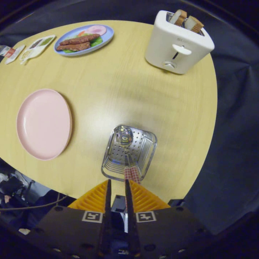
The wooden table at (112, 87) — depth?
276 mm.
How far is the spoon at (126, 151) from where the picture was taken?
274 mm.
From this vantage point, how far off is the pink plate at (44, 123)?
263 mm.
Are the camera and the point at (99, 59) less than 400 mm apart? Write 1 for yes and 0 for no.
1
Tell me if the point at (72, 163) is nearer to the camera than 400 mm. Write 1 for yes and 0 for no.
1
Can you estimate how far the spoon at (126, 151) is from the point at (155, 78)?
232 mm.
